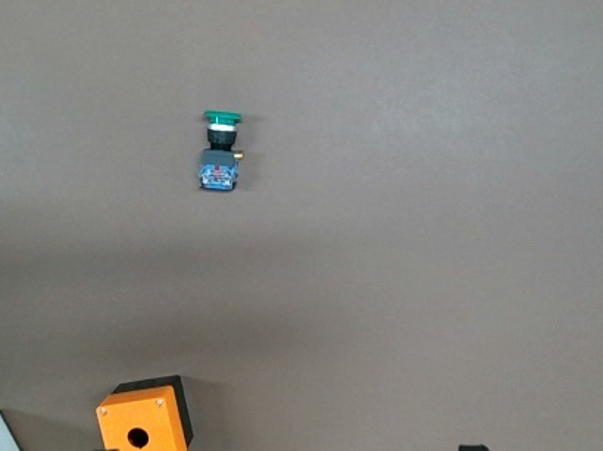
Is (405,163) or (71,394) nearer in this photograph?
(405,163)

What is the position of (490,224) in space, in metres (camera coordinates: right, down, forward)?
(0.201, -0.001, 0.598)

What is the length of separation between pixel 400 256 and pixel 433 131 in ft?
0.444

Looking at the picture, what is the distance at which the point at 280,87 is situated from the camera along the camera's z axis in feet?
1.944

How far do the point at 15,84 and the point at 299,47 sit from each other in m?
0.296

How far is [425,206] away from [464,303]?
115 mm

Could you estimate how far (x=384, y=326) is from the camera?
0.617 metres

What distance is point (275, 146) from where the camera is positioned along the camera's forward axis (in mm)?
600

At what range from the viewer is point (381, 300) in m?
0.614

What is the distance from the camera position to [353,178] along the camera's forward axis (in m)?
0.600

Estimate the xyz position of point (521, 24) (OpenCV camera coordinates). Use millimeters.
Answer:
(223, -204, 572)

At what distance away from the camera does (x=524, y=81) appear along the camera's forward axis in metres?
0.579

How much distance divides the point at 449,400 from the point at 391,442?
0.082 metres

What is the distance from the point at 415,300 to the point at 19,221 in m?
0.434

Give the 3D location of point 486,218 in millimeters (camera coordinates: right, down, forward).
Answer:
(196, -8, 598)

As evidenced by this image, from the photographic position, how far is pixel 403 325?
615 millimetres

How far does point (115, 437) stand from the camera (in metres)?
0.579

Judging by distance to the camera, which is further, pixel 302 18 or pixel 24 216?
pixel 24 216

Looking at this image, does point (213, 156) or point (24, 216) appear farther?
point (24, 216)

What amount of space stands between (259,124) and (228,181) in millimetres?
70

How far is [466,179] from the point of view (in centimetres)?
59.4
